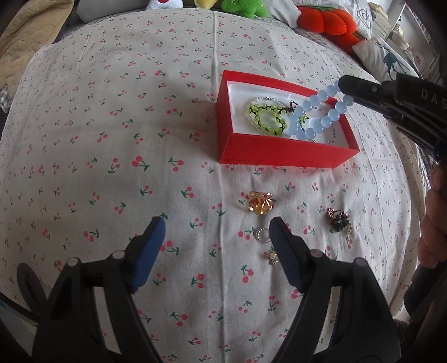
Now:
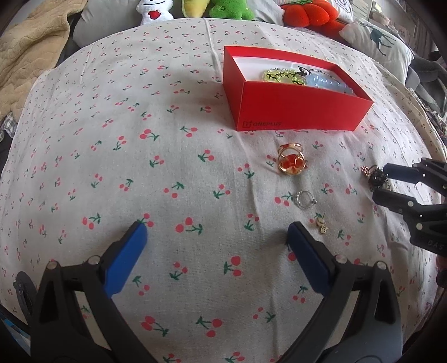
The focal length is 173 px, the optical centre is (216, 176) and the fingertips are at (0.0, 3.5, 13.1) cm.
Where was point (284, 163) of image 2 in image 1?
[253, 204]
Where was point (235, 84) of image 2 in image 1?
[225, 121]
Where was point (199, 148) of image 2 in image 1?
[183, 184]
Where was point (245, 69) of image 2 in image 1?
[239, 100]
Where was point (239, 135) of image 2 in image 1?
[220, 170]
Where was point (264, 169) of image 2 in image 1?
[235, 208]
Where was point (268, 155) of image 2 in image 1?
[242, 192]
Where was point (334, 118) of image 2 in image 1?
[315, 159]
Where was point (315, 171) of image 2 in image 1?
[280, 211]
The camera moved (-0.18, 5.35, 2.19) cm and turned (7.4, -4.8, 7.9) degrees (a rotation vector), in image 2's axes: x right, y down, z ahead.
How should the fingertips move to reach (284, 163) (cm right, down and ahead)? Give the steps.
In image 1: (253, 204)
Lens distortion: small
With the camera's turn undone = (253, 204) rotated by (-7.4, 4.8, -7.9) degrees = (275, 222)
Disparity in y = 222 − 163 = 59 px
Pixels from centre = 222 − 176 = 46 px
Depth = (focal length × move down − pixels from centre × move ahead) / disparity = (173 × 5.35 − 46 × 2.19) / 59 = (925.55 − 100.74) / 59 = 824.81 / 59 = 14.0 cm
Right of the camera ≈ 5.8 cm
Down from the camera ≈ -1.1 cm
Offset = (right, down, depth) − fingertips = (5.8, -1.1, 14.0) − (0.0, 3.5, 13.1) = (5.8, -4.6, 0.9) cm
Would closing now pinch that exact spot? no
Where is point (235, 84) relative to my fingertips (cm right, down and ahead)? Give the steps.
In image 1: (225, 121)
Lens distortion: too large to triangulate
Depth ≈ 14.3 cm
Right of the camera ≈ 1.8 cm
Down from the camera ≈ -8.5 cm
Offset = (right, down, depth) − fingertips = (1.8, -8.5, 14.3) − (0.0, 3.5, 13.1) = (1.8, -12.0, 1.2) cm
Would closing now pinch that exact spot? no
